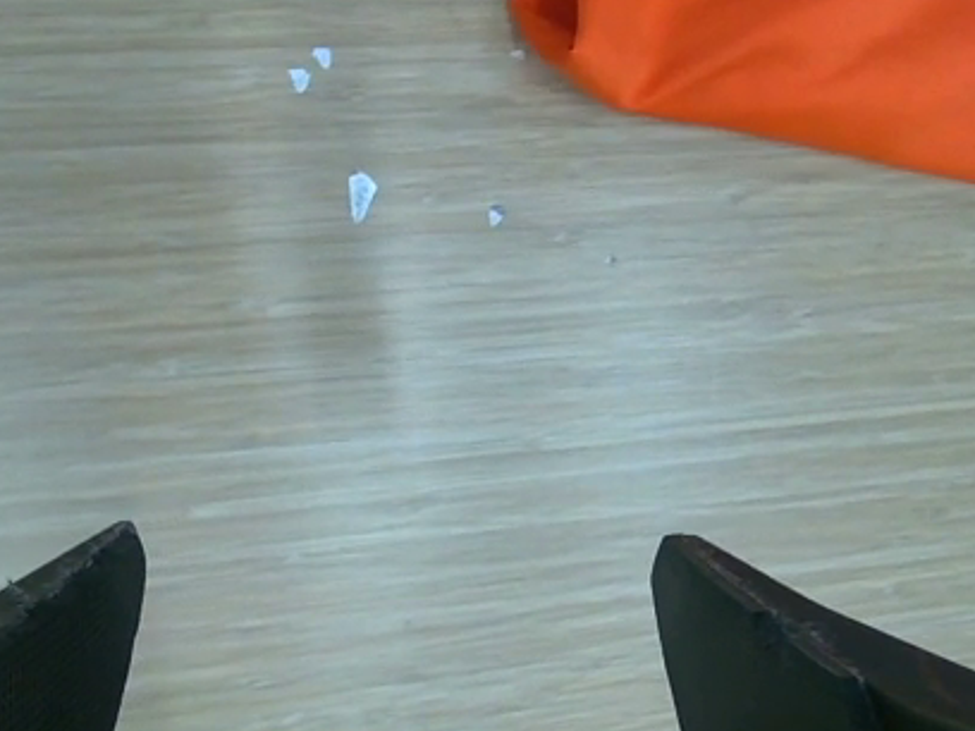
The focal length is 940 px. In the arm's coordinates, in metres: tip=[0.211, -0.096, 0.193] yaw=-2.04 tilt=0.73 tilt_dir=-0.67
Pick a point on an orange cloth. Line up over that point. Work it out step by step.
Orange cloth: at (954, 15)
Where the gripper would land: (318, 399)
Offset right in the image ~ 0.220 m
Offset up in the image ~ 0.134 m
Image right, in the arm's axes = (cos(yaw), sin(yaw)) = (cos(-2.04), sin(-2.04)) = (-0.452, -0.892)
Image up, in the arm's axes = (-sin(yaw), cos(yaw)) = (0.892, -0.452)
Move = offset right * image right + offset up * image up = 0.220 * (-0.452, -0.892) + 0.134 * (0.892, -0.452) = (0.020, -0.257) m
Goal = tip + move = (0.211, -0.096) + (0.020, -0.257) = (0.231, -0.353) m
Length of the move = sqrt(0.020**2 + (-0.257)**2) = 0.258 m
Lined up before the move (within 0.02 m)? 0.258 >= 0.02, so no
